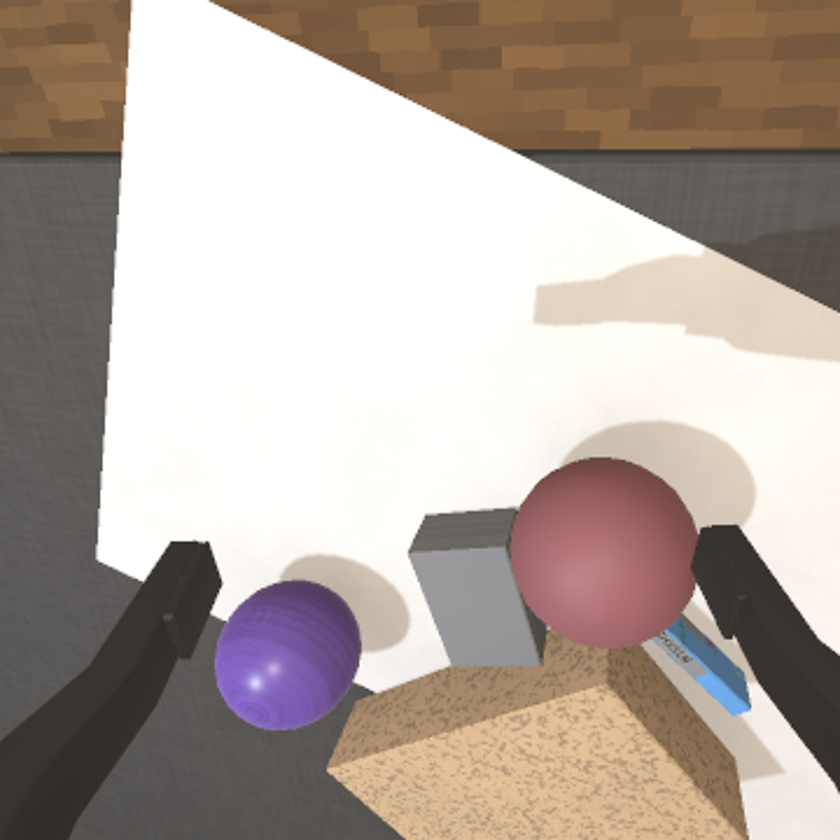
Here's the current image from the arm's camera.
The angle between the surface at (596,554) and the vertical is 52 deg.
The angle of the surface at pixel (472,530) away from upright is 0 deg.
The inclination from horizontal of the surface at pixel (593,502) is 67 deg.
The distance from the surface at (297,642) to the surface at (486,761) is 11cm.
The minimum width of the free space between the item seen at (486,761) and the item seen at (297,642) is 4cm.
